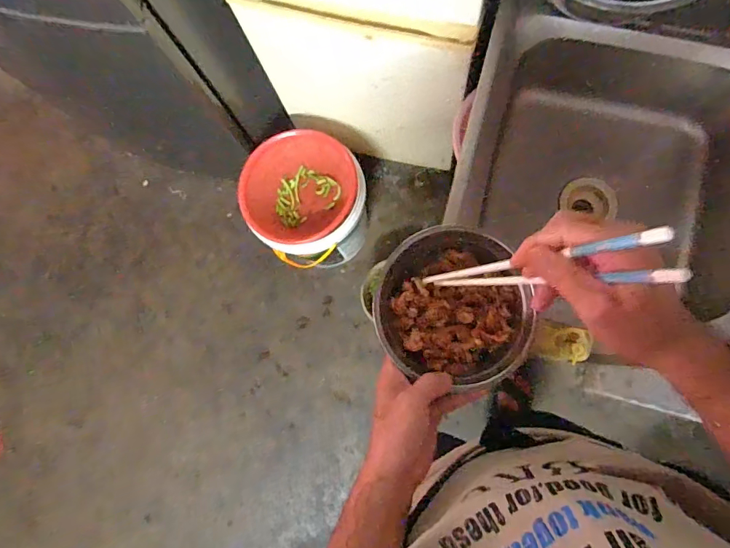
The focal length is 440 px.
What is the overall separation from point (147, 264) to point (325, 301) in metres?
0.711

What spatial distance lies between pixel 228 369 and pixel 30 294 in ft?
2.602

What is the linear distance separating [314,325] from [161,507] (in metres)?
0.763

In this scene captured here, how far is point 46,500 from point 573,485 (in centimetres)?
183.7

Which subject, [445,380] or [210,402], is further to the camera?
[210,402]

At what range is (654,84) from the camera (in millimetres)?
757

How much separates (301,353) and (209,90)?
0.840 m

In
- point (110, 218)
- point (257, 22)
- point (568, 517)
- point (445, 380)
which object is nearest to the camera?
point (568, 517)

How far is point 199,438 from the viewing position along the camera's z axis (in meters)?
1.484

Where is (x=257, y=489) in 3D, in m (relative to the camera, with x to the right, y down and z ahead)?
(-0.344, 0.693, 1.438)

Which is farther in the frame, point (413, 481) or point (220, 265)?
point (220, 265)

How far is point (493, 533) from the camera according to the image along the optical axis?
0.963 ft

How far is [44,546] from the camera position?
1.526 m

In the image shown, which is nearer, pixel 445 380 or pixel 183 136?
pixel 445 380

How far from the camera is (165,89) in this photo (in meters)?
1.642

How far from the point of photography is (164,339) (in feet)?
5.233

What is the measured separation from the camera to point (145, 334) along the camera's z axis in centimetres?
160.4

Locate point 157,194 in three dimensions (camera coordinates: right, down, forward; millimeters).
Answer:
(-779, -301, 1710)

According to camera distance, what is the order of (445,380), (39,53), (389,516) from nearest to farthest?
(389,516), (445,380), (39,53)

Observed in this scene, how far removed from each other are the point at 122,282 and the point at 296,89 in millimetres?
991

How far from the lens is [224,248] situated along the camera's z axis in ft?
5.371

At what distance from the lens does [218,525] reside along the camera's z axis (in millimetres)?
1423

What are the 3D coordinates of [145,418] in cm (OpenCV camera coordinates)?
(-73.2, 48.4, 151.9)
